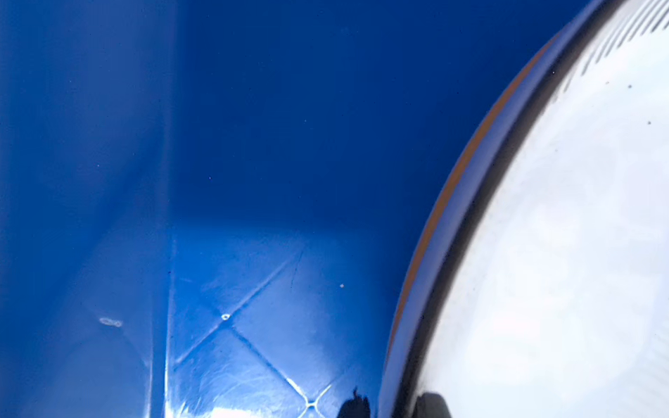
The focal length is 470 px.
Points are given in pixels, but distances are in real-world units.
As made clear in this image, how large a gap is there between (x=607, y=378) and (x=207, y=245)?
13.2cm

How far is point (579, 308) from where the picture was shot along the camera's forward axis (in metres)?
0.14

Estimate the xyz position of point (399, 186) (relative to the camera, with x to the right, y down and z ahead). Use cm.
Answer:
(1.9, -0.7, 13.6)

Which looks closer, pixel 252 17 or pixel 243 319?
pixel 252 17

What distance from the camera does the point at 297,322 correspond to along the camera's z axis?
0.459ft

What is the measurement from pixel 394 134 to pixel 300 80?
0.099ft

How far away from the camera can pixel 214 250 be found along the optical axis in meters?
0.13

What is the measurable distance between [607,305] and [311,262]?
91 millimetres

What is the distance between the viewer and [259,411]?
0.14 metres

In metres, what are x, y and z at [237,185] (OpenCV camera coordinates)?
(-0.024, -0.006, 0.125)

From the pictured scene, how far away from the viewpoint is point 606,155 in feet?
0.39

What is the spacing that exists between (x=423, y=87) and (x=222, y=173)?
0.06m

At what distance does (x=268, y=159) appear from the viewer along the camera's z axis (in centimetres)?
12.6

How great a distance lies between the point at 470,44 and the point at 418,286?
0.08m

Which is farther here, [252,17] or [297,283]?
[297,283]

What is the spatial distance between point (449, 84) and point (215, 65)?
6.3 cm

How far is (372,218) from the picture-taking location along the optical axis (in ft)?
0.45

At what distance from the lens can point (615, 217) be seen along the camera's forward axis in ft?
0.42

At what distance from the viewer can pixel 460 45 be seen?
0.13m

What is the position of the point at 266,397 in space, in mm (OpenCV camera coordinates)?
(-18, 49, 144)
